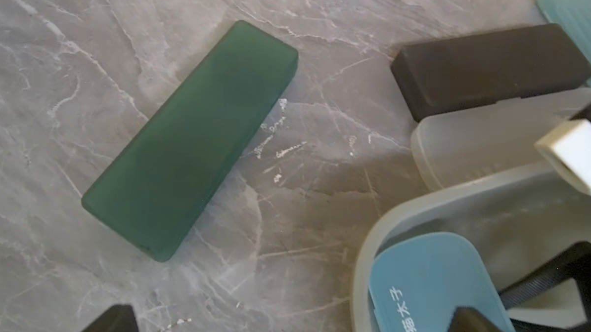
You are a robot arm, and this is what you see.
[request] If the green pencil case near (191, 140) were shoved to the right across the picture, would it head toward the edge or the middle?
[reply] the middle
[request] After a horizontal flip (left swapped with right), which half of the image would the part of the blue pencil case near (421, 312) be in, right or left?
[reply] left
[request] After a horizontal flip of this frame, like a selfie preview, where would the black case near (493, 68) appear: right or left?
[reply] left
